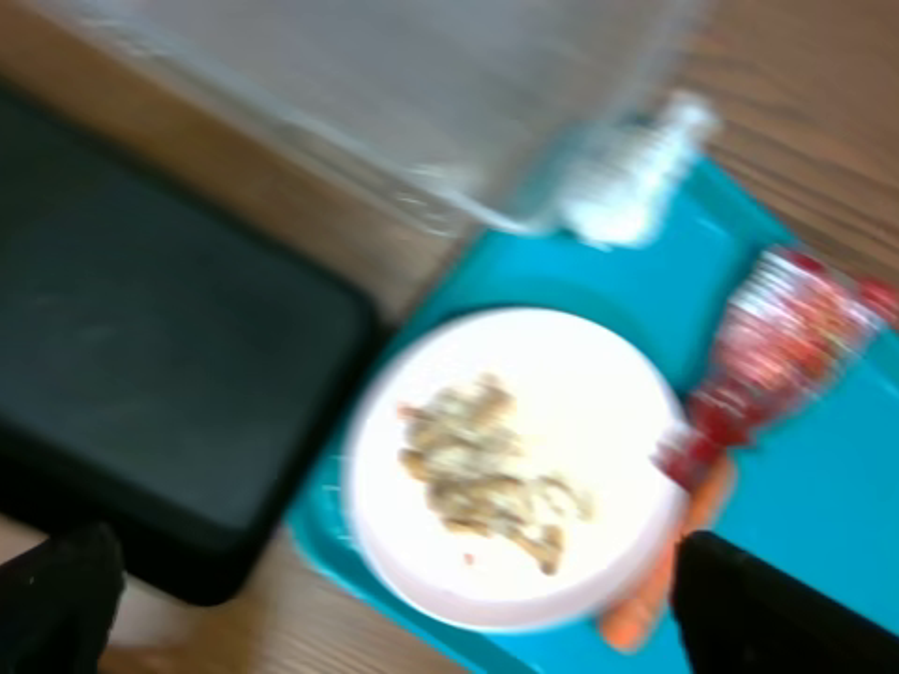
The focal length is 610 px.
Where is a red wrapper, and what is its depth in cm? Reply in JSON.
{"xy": [802, 321], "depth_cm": 32.3}
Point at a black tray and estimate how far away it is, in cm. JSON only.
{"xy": [70, 345], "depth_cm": 31.6}
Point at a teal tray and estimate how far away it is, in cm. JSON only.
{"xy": [860, 508], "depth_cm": 37.2}
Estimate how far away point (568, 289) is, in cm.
33.2
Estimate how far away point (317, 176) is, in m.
0.314
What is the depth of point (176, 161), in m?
0.307
